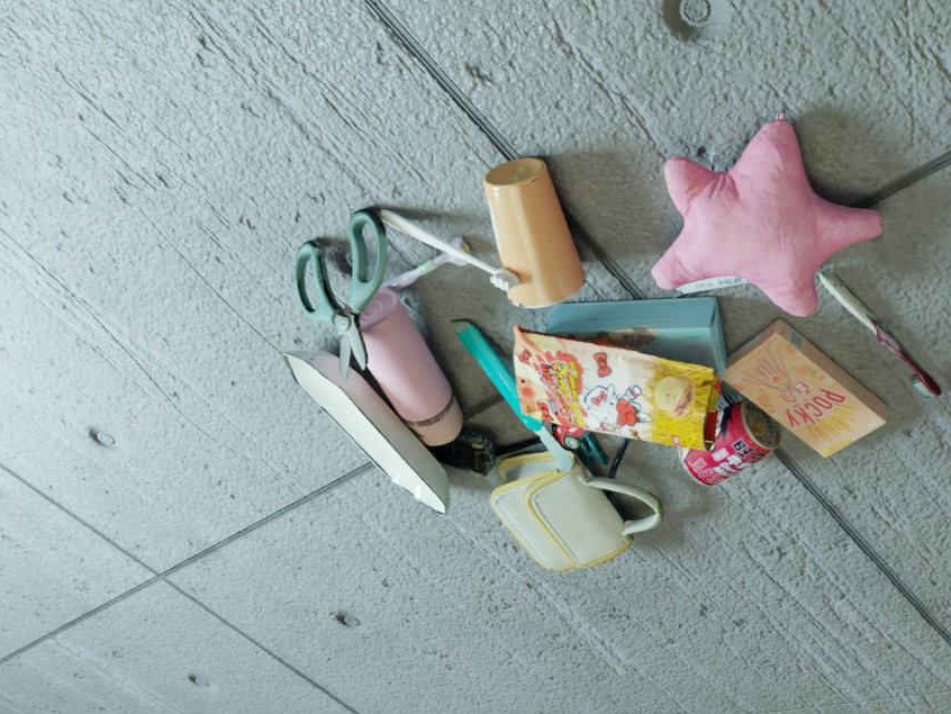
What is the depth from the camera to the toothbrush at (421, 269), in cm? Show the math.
Opposite edges: (381, 289), (462, 237)
Physical span parallel to the image plane ≈ 10.0 cm
Span in the image = √((462 - 381)² + (289 - 237)²) = 96 px
Focal length ≈ 1030 px
Distance = focal length × physical span / span in the image = 1030 × 10.0 / 96 = 107.3 cm
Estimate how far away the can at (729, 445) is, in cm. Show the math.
Opposite edges: (693, 479), (766, 414)
Physical span parallel to the image plane ≈ 10.3 cm
Span in the image = √((766 - 693)² + (479 - 414)²) = 98 px
Distance = focal length × physical span / span in the image = 1030 × 10.3 / 98 = 108.3 cm
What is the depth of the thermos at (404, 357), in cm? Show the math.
Opposite edges: (368, 303), (450, 442)
Physical span parallel to the image plane ≈ 17.5 cm
Span in the image = √((450 - 368)² + (442 - 303)²) = 161 px
Distance = focal length × physical span / span in the image = 1030 × 17.5 / 161 = 112.0 cm
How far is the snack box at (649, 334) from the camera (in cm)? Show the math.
Opposite edges: (550, 309), (727, 353)
Physical span parallel to the image plane ≈ 18.2 cm
Span in the image = √((727 - 550)² + (353 - 309)²) = 182 px
Distance = focal length × physical span / span in the image = 1030 × 18.2 / 182 = 103.0 cm
